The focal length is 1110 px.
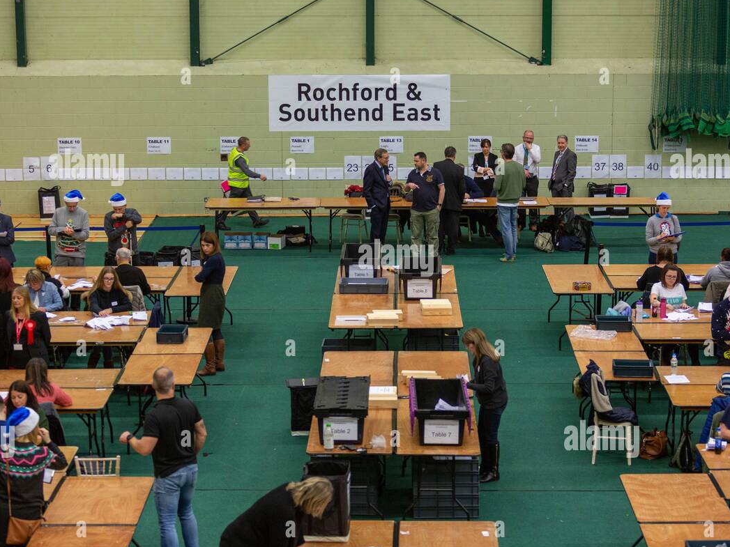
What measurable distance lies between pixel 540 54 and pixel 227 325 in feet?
31.7

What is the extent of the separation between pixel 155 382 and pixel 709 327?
6.47 m

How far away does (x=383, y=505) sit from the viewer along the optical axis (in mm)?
9283

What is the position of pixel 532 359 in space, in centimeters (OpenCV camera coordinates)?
(198, 102, 1307)

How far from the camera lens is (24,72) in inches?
835

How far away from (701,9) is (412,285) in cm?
1107

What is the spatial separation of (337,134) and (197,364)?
11.2 metres

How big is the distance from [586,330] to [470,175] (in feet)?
31.3

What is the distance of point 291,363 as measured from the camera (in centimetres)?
1303

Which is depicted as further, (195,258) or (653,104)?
(653,104)

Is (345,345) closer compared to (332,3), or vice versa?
(345,345)

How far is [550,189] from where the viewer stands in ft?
67.1

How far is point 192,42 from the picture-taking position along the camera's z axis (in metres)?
21.1

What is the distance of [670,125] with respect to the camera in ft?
68.9

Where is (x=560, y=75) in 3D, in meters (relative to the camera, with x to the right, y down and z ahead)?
(3.72, -3.76, 21.09)

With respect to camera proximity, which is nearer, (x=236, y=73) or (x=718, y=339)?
(x=718, y=339)

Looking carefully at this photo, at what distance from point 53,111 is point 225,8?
3815 mm

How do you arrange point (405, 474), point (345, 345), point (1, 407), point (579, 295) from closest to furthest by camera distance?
point (1, 407), point (405, 474), point (345, 345), point (579, 295)

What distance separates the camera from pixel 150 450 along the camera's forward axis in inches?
297

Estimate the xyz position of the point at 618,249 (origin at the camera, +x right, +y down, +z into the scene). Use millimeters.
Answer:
(4372, -421, 19050)

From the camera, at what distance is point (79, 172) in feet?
70.6

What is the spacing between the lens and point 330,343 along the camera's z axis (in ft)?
40.1

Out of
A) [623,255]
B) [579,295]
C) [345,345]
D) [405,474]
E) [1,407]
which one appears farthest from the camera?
[623,255]
